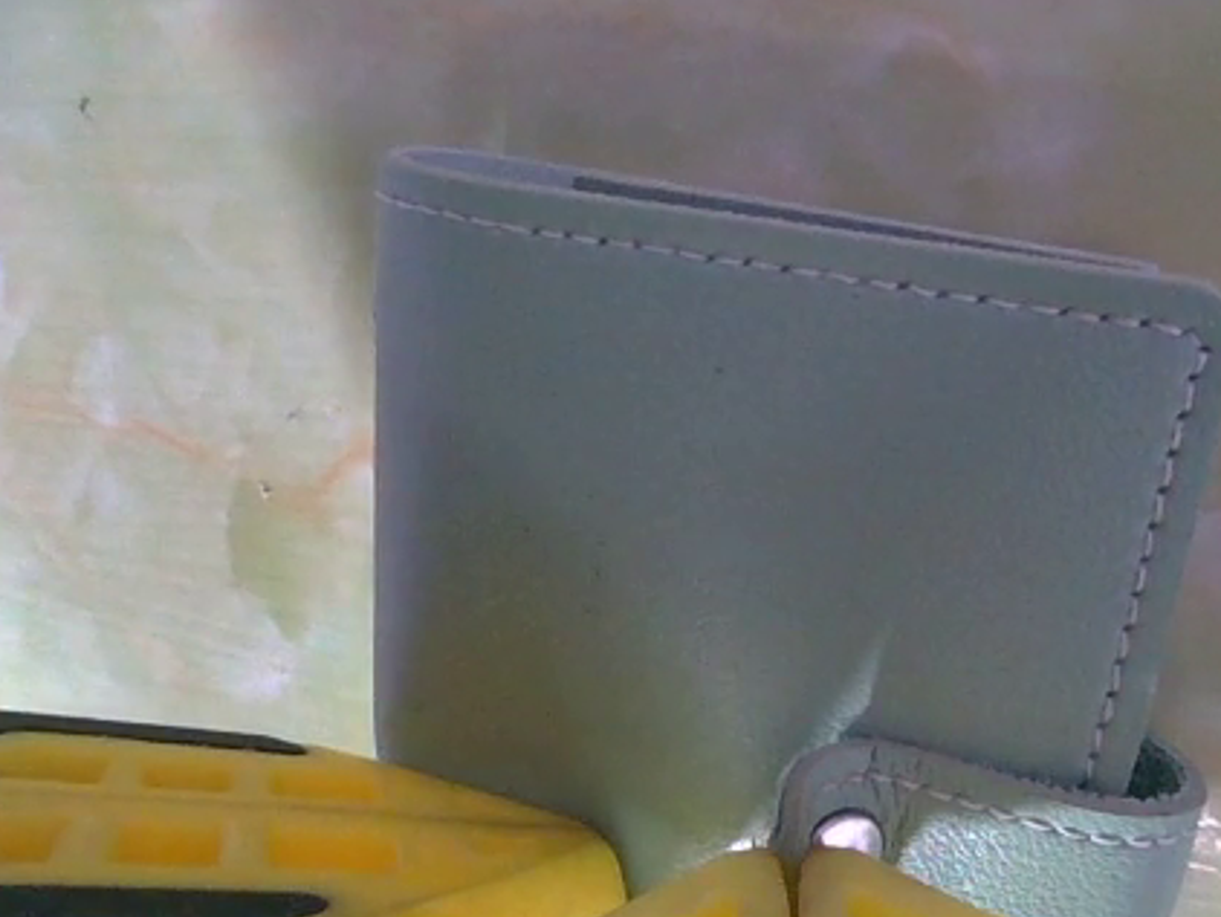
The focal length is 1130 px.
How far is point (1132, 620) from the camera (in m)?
0.09
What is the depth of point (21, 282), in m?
0.14
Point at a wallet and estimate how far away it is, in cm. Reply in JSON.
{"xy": [782, 513], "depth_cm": 9.5}
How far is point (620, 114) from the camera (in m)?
0.11
